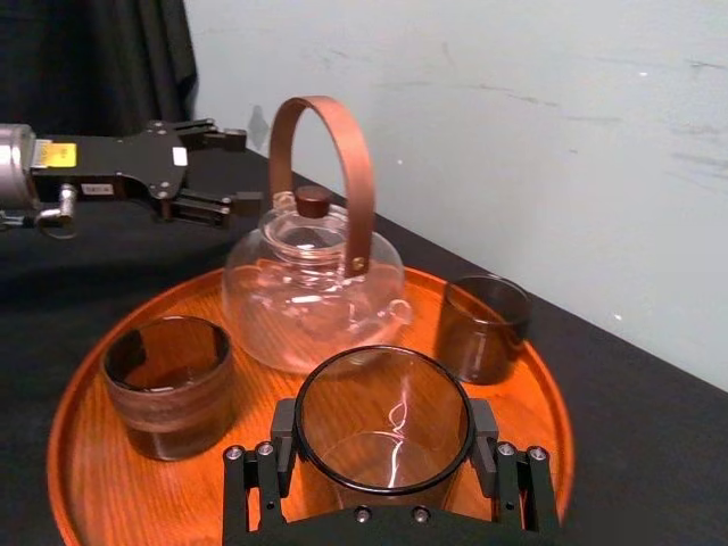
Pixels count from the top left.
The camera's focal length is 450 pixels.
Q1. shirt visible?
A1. No

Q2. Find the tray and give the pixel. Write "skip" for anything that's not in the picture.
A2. 80,455

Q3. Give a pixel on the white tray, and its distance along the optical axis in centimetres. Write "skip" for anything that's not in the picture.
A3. skip

